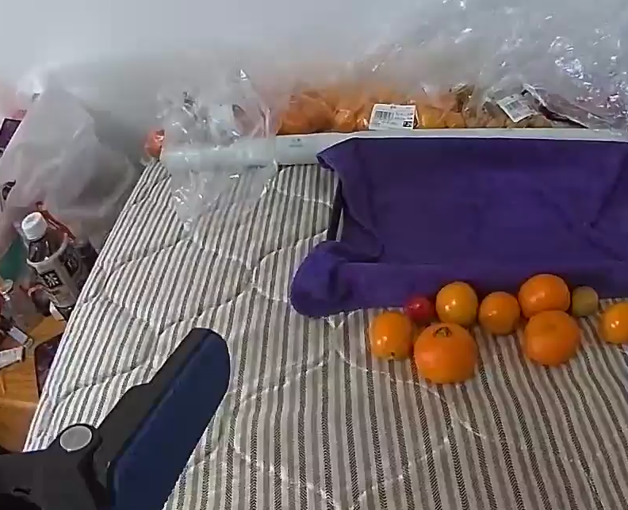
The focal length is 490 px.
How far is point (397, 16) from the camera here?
0.58m

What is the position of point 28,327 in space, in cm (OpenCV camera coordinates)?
(-46.1, 12.6, 67.4)

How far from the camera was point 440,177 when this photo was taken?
19.79 inches

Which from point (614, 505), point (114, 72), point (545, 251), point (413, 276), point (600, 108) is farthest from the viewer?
point (114, 72)

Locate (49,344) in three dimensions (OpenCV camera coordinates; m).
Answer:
(-0.415, 0.146, 0.667)

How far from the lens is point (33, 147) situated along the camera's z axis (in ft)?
1.82

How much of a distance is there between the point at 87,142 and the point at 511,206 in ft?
1.80

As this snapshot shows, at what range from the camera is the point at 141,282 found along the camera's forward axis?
0.45 metres

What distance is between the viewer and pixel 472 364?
31.3cm

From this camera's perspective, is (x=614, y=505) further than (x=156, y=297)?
No

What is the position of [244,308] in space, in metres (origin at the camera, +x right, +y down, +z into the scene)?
(-0.059, 0.045, 0.407)

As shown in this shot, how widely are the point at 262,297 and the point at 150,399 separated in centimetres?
33.1

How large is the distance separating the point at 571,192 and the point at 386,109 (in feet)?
0.83

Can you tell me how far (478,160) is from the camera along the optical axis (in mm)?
500

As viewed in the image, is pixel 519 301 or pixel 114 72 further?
pixel 114 72

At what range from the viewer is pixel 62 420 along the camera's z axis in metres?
0.33

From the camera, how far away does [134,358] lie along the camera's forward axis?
0.38 metres

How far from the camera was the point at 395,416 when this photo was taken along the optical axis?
0.31m

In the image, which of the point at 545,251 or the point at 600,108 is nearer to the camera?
the point at 545,251

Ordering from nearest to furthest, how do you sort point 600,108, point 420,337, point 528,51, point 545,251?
1. point 420,337
2. point 545,251
3. point 600,108
4. point 528,51

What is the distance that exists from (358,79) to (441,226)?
0.892 ft

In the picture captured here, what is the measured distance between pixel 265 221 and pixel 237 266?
66mm

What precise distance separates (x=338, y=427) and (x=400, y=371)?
2.49 inches
